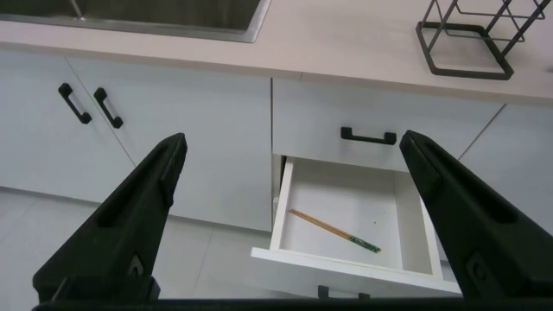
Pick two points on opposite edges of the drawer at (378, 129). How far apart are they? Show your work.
Actual span ≈ 37.1 cm
Opposite edges: (273, 117), (473, 140)
Apparent span = √((473 - 273)² + (140 - 117)²) = 201 px
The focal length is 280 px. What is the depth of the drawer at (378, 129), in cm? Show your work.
Distance = focal length · actual span / apparent span = 280 · 37.1 / 201 = 51.7 cm
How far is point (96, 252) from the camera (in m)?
0.069
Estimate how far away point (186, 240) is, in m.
1.022
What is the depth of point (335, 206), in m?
0.744
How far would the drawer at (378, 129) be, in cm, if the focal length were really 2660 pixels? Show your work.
Distance = focal length · actual span / apparent span = 2660 · 37.1 / 201 = 491.0 cm
